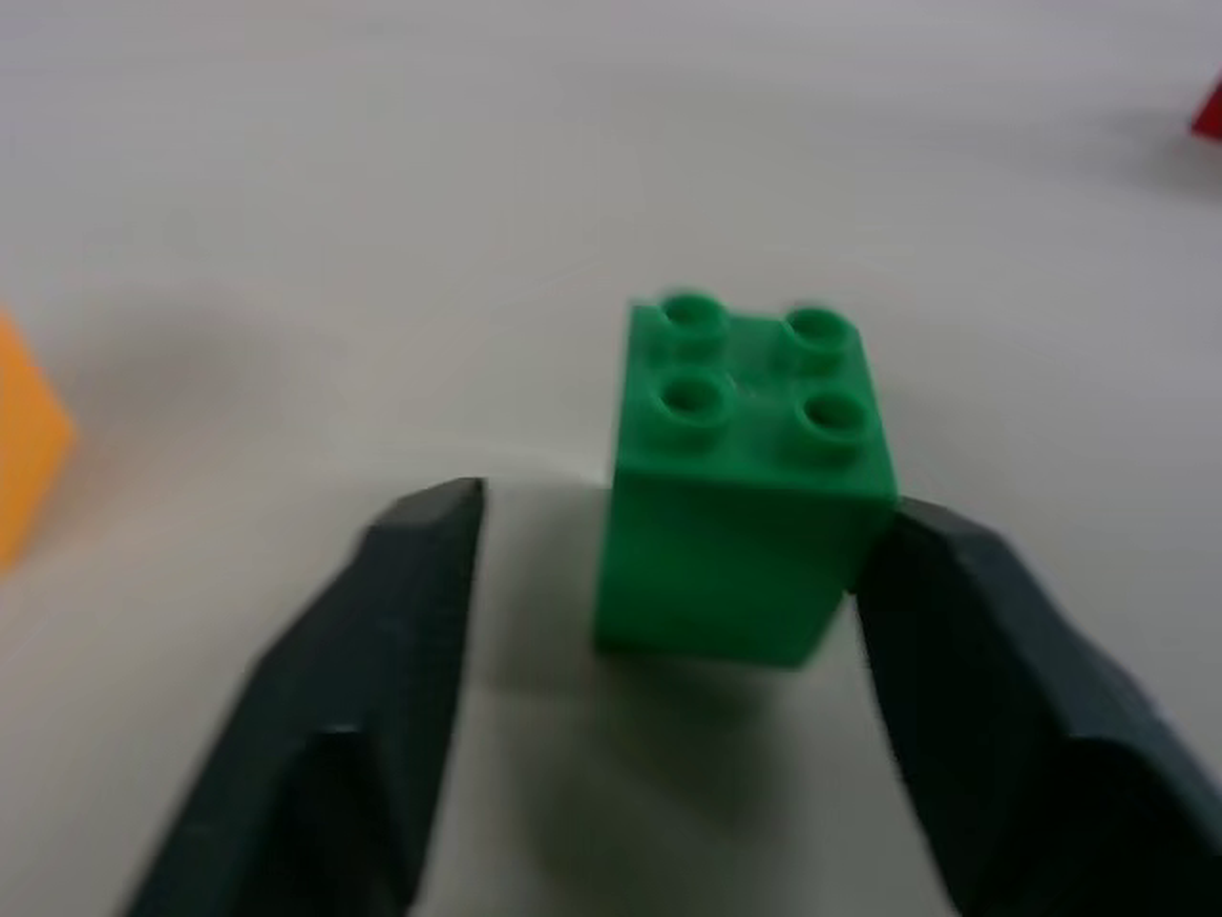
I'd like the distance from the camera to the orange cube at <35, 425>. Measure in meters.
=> It's roughly 0.117 m from the lens.
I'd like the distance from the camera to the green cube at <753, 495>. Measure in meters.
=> It's roughly 0.082 m from the lens.
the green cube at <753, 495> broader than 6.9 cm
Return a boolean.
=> False
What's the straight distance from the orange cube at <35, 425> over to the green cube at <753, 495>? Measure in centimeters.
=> I'd say 11.2 cm.
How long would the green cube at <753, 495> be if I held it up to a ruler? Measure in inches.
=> Probably 1.9 in.
